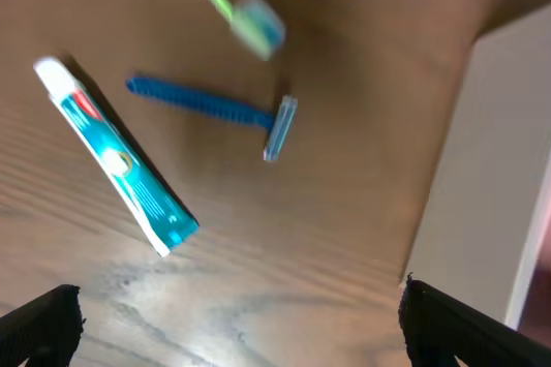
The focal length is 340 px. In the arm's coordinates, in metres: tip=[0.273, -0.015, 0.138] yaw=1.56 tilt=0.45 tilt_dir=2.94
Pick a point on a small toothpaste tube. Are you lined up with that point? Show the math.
Small toothpaste tube: pixel (167, 223)
Where the gripper would land: (214, 224)
Gap right in the image ≈ -0.032 m
Gap up in the image ≈ 0.003 m
Image right, in the arm's axes = (cos(yaw), sin(yaw)) = (cos(1.56), sin(1.56)) = (0.011, 1.000)
Image up, in the arm's axes = (-sin(yaw), cos(yaw)) = (-1.000, 0.011)
Move = gap right × image right + gap up × image up = -0.032 × (0.011, 1.000) + 0.003 × (-1.000, 0.011) = (-0.003, -0.032) m
New position = tip + move = (0.273, -0.015) + (-0.003, -0.032) = (0.270, -0.047) m
Distance to move = √((-0.003)² + (-0.032)²) = 0.032 m
Lined up (within 0.02 m)? 0.032 ≥ 0.02, so no
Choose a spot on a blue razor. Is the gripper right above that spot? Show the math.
Blue razor: pixel (216, 106)
Where the gripper would land: (214, 224)
Gap right in the image ≈ 0.000 m
Gap up in the image ≈ 0.084 m
Image right, in the arm's axes = (cos(yaw), sin(yaw)) = (cos(1.56), sin(1.56)) = (0.011, 1.000)
Image up, in the arm's axes = (-sin(yaw), cos(yaw)) = (-1.000, 0.011)
Move = gap right × image right + gap up × image up = 0.000 × (0.011, 1.000) + 0.084 × (-1.000, 0.011) = (-0.084, 0.001) m
New position = tip + move = (0.273, -0.015) + (-0.084, 0.001) = (0.189, -0.014) m
Distance to move = √((-0.084)² + 0.001²) = 0.084 m
Lined up (within 0.02 m)? 0.084 ≥ 0.02, so no
